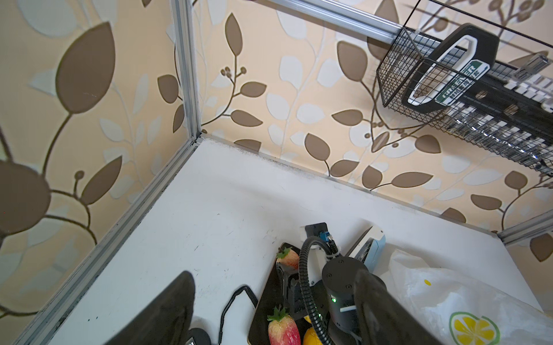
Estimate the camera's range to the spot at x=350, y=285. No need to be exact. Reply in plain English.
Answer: The spot at x=350, y=285 sits 22cm from the camera.
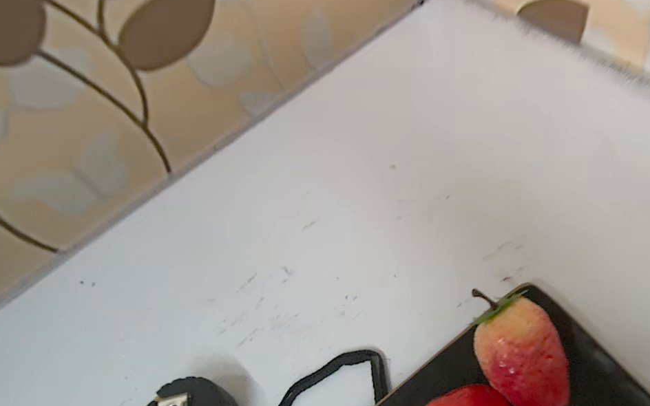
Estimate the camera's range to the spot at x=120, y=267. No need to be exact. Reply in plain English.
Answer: The spot at x=120, y=267 sits 47cm from the camera.
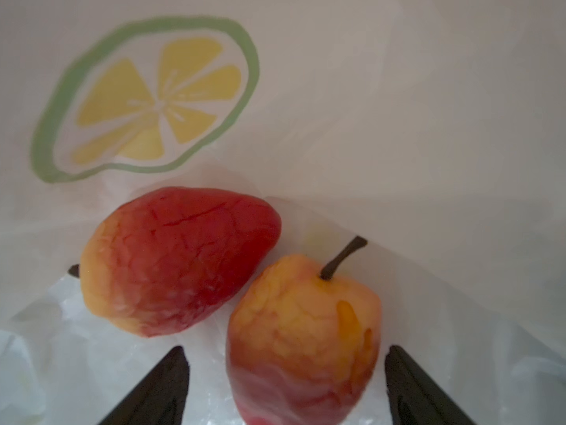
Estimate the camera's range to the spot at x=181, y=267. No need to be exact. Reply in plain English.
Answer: The spot at x=181, y=267 sits 9cm from the camera.
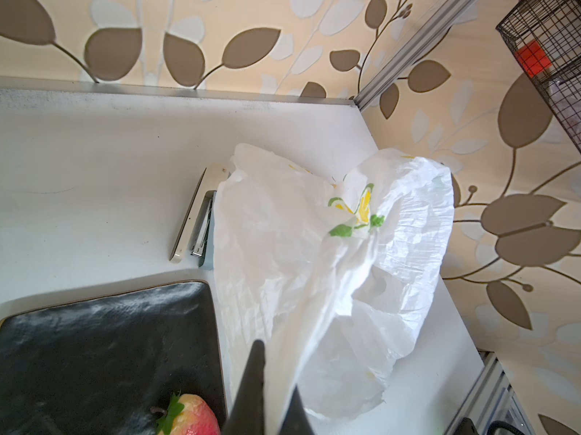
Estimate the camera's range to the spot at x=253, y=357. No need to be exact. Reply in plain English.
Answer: The spot at x=253, y=357 sits 8cm from the camera.
